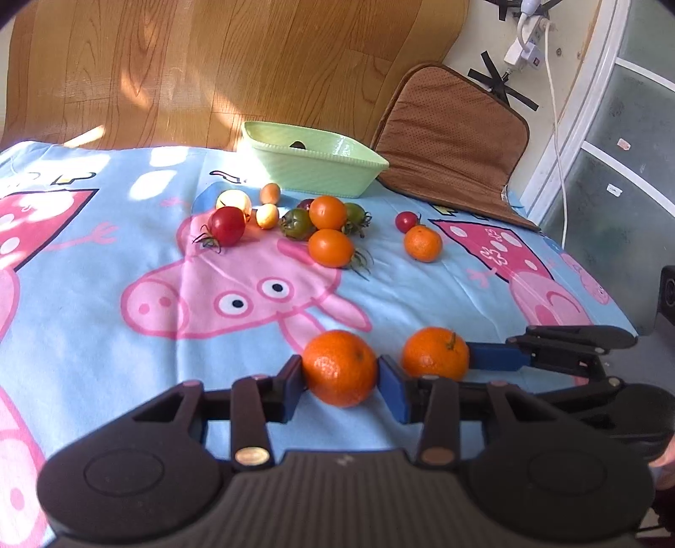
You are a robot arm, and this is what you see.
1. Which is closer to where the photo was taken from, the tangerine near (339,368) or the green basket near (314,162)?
The tangerine.
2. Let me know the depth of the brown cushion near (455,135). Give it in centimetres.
53.7 cm.
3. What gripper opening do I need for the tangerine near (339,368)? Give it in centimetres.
3.5 cm.
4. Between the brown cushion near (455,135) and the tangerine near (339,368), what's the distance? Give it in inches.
22.3 in.
